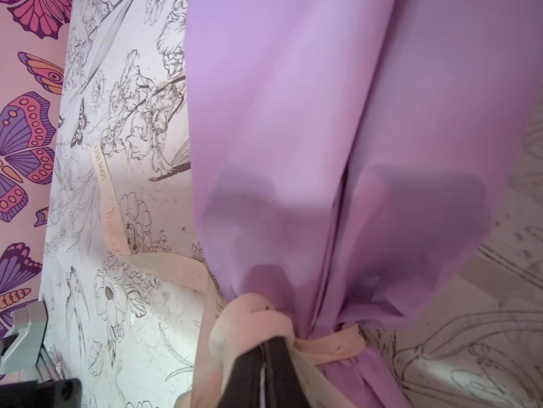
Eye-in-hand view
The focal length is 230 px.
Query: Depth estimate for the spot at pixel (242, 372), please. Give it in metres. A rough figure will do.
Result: Estimated at 0.07 metres.
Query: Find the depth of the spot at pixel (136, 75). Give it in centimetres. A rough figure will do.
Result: Roughly 28 centimetres from the viewpoint.
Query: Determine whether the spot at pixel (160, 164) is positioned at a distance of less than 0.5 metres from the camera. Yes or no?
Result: Yes
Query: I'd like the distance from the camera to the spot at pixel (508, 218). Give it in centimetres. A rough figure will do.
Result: Roughly 10 centimetres.
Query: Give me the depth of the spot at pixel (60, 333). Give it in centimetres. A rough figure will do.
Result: 38 centimetres, roughly.
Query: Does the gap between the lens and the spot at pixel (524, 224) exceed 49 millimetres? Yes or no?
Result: Yes
